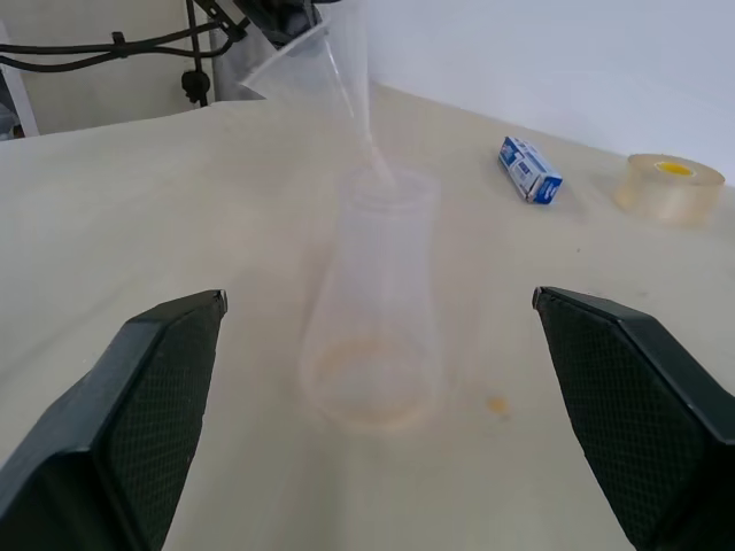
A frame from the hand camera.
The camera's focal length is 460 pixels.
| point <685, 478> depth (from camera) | 6 cm |
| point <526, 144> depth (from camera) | 61 cm |
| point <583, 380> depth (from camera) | 8 cm |
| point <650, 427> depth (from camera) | 6 cm |
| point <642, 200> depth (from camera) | 52 cm |
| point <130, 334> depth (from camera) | 7 cm |
